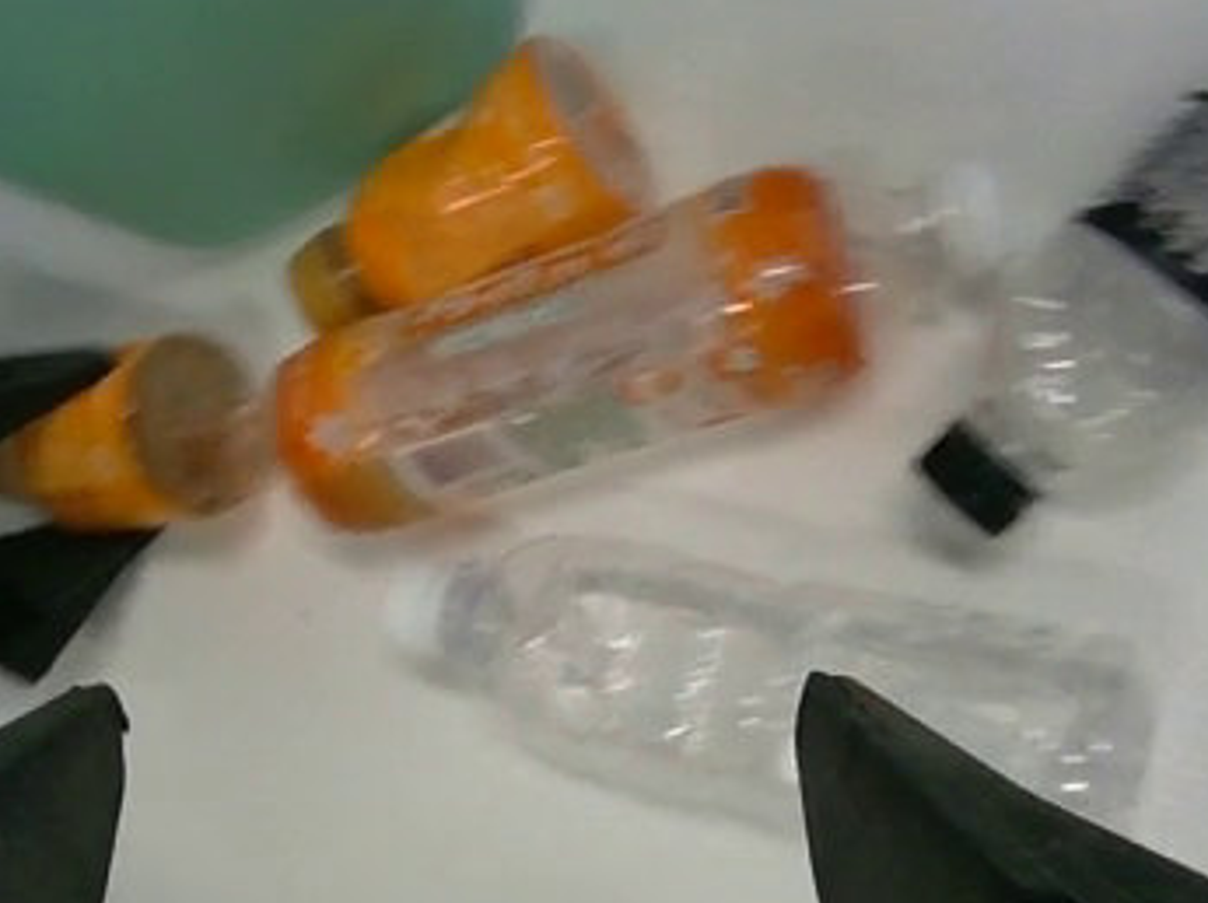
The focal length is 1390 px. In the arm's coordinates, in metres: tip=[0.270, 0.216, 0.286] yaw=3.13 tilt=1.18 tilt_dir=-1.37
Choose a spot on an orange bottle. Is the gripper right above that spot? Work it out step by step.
Orange bottle: at (537, 173)
Spot straight below the gripper: (950, 814)
Gap right in the picture: about -0.086 m
Gap up in the picture: about 0.181 m
Picture right, in the arm's axes = (cos(yaw), sin(yaw)) = (cos(3.13), sin(3.13)) = (-1.000, 0.012)
Picture up, in the arm's axes = (-sin(yaw), cos(yaw)) = (-0.012, -1.000)
Move = gap right * picture right + gap up * picture up = -0.086 * (-1.000, 0.012) + 0.181 * (-0.012, -1.000) = (0.084, -0.182) m
Goal = tip + move = (0.270, 0.216) + (0.084, -0.182) = (0.354, 0.034) m
Length of the move = sqrt(0.084^2 + (-0.182)^2) = 0.200 m
Lined up (within 0.02 m)? 0.200 >= 0.02, so no
